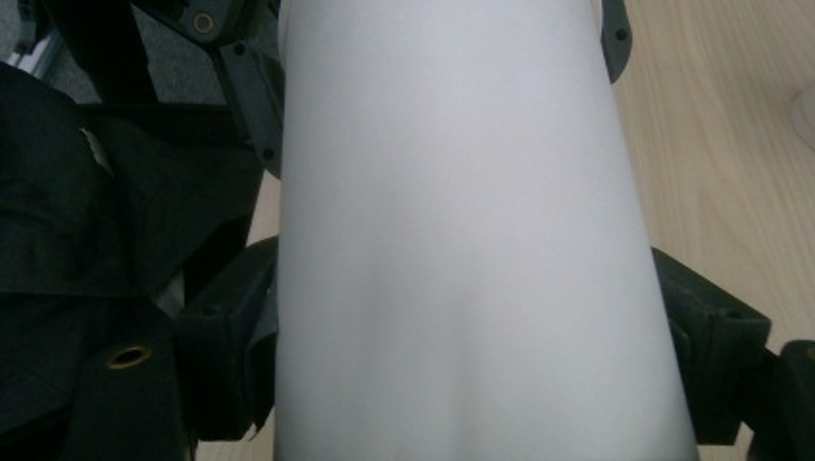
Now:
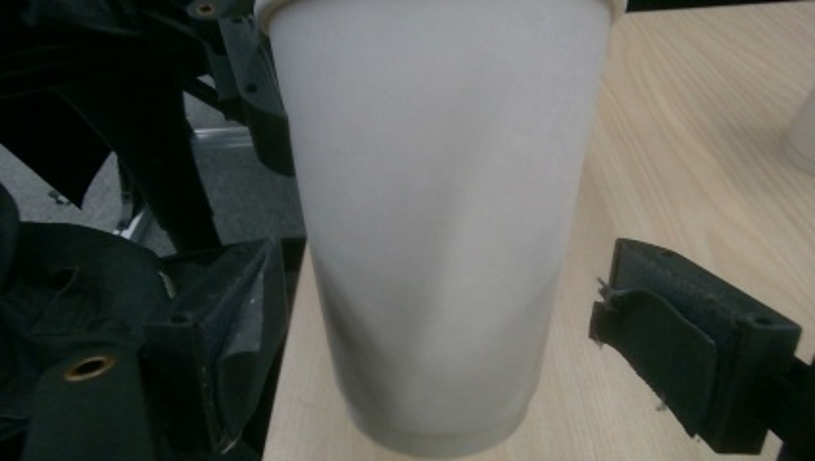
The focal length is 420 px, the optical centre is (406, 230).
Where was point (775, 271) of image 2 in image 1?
[749, 237]
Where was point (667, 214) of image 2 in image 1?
[667, 161]
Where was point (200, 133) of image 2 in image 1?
out of view
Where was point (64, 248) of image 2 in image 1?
out of view
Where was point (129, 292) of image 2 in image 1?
[43, 150]
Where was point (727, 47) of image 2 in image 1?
out of view
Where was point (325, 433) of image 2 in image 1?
hidden
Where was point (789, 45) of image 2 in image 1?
out of view
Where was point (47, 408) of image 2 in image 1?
on the gripper
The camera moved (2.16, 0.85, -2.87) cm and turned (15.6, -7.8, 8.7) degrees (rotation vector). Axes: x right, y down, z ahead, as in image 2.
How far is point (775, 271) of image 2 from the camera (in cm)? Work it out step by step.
Match in image 1: (749, 237)
Lens distortion: small
With the camera's turn undone = (749, 237) rotated by (-15.6, 7.8, -8.7) degrees = (874, 297)
Shift in x = 874 − 775 = 99 px
Pixels from centre = 874 − 406 = 468 px
Depth = (focal length × move right − pixels from centre × move ahead) ÷ shift = (420 × 2.16 − 468 × (-2.87)) ÷ 99 = (907.2 − (-1343.16)) ÷ 99 = 2250.36 ÷ 99 = 22.7 cm
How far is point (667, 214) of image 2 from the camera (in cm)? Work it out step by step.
Match in image 1: (667, 161)
Lens distortion: small
With the camera's turn undone = (667, 161) rotated by (-15.6, 7.8, -8.7) degrees = (741, 228)
Shift in x = 741 − 667 = 74 px
Pixels from centre = 741 − 406 = 335 px
Depth = (focal length × move right − pixels from centre × move ahead) ÷ shift = (420 × 2.16 − 335 × (-2.87)) ÷ 74 = (907.2 − (-961.45)) ÷ 74 = 1868.65 ÷ 74 = 25.3 cm
